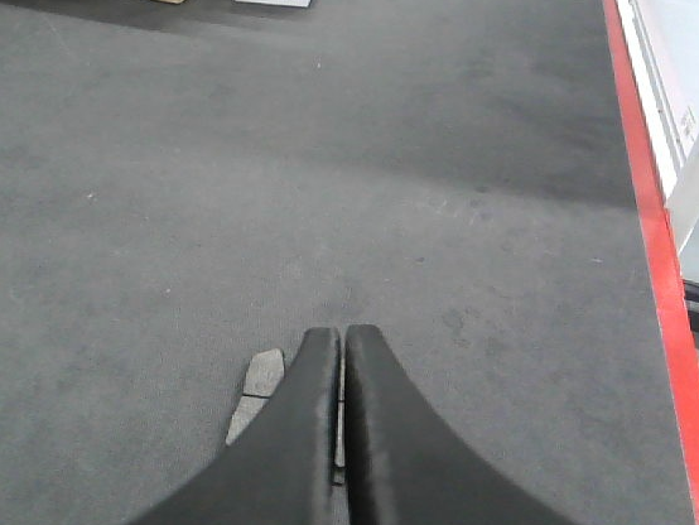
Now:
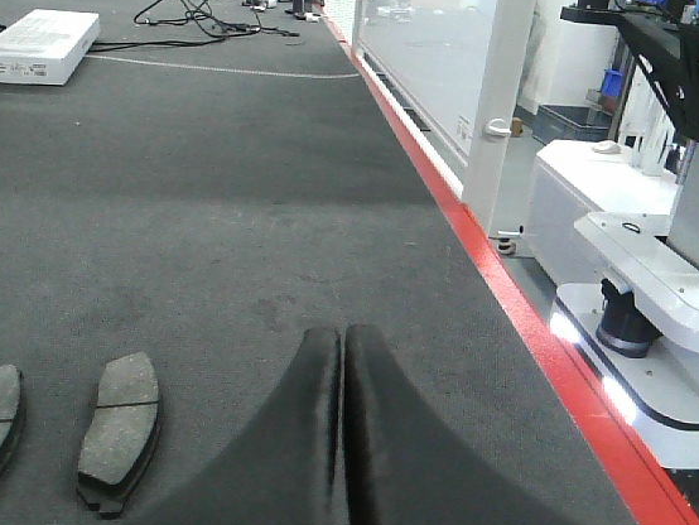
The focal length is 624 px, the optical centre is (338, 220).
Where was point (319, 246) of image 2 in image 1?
[510, 253]
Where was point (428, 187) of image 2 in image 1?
[634, 182]
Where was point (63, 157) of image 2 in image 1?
[307, 112]
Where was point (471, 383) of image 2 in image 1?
[612, 433]
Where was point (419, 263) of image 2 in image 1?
[599, 287]
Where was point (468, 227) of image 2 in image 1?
[661, 245]
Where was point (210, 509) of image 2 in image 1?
on the gripper
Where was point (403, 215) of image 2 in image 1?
[598, 220]
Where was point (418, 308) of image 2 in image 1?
[585, 342]
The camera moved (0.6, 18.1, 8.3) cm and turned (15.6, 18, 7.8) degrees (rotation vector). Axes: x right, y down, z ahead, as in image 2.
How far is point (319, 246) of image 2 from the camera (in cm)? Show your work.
Same point in image 1: (510, 253)
Lens distortion: small
Corrected for the turn = (510, 253) rotated by (-15.6, -18, -7.8) degrees = (327, 415)
Parallax in y = 415 - 246 = 169 px
Pixels from centre = 415 - 220 = 195 px
Depth = (focal length * move down - pixels from centre * move ahead) / parallax = (624 * 18.1 - 195 * 8.3) / 169 = (11294.4 - 1618.5) / 169 = 9675.9 / 169 = 57.3 cm
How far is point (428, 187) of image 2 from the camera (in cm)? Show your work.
Same point in image 1: (634, 182)
Lens distortion: small
Corrected for the turn = (634, 182) rotated by (-15.6, -18, -7.8) degrees = (425, 326)
Parallax in y = 326 - 187 = 139 px
Pixels from centre = 326 - 220 = 106 px
Depth = (focal length * move down - pixels from centre * move ahead) / parallax = (624 * 18.1 - 106 * 8.3) / 139 = (11294.4 - 879.8) / 139 = 10414.6 / 139 = 74.9 cm
